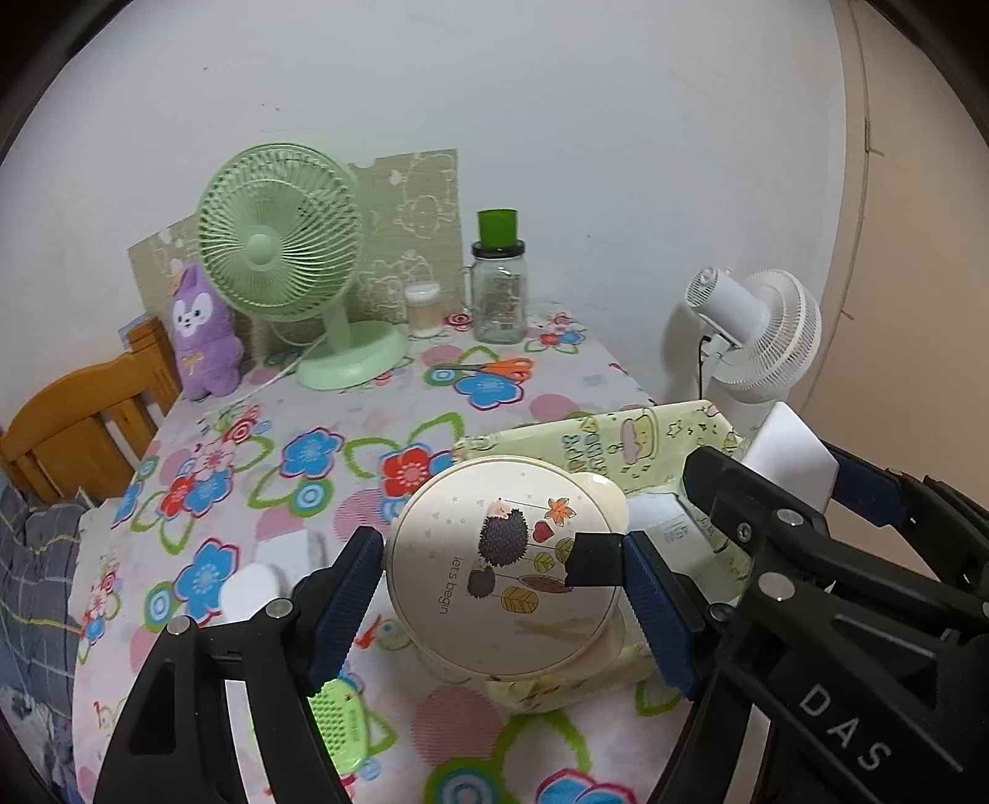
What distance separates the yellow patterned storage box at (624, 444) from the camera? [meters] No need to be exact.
About 0.26m from the camera.
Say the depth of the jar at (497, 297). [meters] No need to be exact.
0.49m, roughly.
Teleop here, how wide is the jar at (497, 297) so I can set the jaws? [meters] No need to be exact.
0.08m or so.
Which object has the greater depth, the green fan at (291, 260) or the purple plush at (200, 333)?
Probably the purple plush.
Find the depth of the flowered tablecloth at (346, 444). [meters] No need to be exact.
Depth: 0.38m.
